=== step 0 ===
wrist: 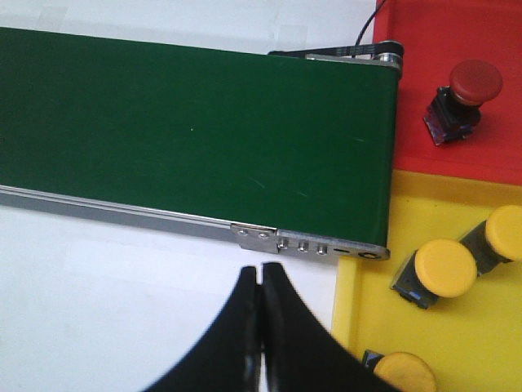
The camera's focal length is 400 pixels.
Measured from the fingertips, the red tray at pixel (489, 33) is 42.3 centimetres away.
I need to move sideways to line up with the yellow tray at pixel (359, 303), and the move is 7.7 centimetres right.
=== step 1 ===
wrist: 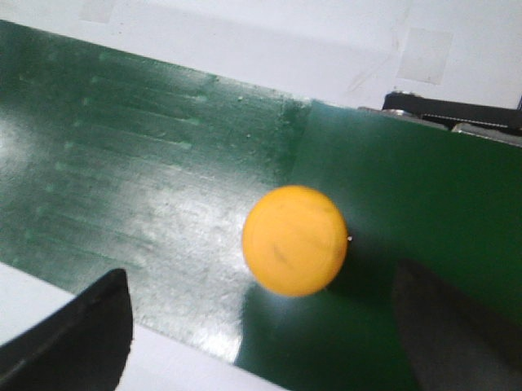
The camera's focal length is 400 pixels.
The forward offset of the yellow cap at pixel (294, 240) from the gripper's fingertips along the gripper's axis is 3.5 centimetres.
